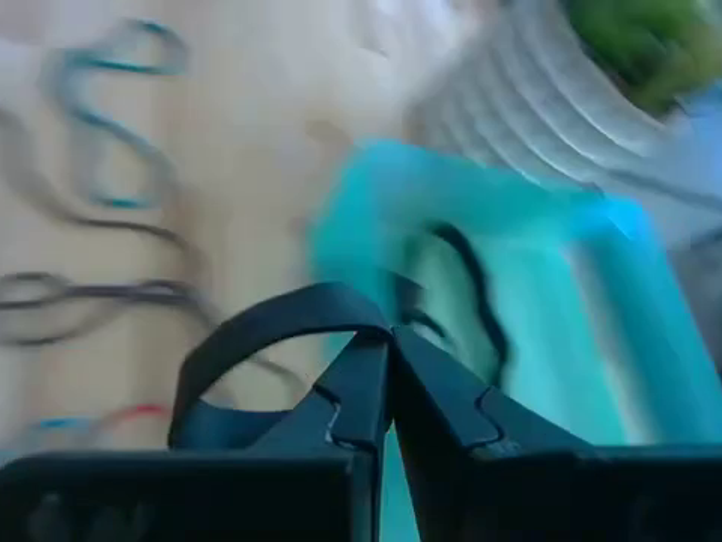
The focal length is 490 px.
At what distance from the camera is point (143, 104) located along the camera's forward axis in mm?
248

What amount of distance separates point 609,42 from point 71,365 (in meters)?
0.304

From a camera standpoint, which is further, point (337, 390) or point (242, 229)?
point (242, 229)

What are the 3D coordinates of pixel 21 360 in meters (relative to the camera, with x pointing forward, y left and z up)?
(0.178, 0.126, -0.033)

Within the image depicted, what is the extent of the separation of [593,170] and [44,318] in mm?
303

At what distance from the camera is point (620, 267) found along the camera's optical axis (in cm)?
37.3

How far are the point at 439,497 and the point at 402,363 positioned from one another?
2.4 cm

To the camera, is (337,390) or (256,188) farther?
(256,188)

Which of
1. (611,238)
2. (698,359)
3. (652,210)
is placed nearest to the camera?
(698,359)

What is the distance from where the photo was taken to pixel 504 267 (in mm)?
353

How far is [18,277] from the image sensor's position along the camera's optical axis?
0.188 metres

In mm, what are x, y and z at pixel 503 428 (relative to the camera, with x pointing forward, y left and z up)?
(63, -18, -20)

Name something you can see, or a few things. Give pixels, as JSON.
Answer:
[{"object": "dark rubber band", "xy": [266, 350]}]

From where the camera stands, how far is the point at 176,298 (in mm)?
218

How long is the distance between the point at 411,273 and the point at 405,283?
41mm

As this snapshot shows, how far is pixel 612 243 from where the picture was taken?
14.72 inches

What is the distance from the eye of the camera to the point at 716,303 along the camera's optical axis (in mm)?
2549

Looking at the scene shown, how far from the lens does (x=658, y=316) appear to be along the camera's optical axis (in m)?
0.348
